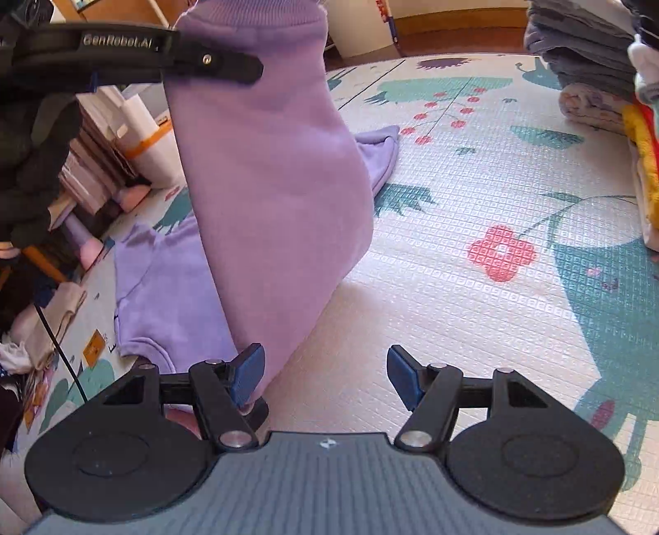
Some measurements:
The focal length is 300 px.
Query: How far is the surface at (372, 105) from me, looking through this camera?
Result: It's roughly 53.9cm from the lens.
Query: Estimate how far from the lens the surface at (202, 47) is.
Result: I'd say 10.6cm.
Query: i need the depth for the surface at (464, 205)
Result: Somewhere near 27.3cm.
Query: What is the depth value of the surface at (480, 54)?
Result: 57.5cm or so.
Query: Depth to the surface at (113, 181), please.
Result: Close to 77.3cm.
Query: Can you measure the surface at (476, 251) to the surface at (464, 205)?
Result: Approximately 6.3cm.
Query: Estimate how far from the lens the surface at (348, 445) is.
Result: About 5.5cm.
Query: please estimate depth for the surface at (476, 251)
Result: I'd estimate 23.5cm.
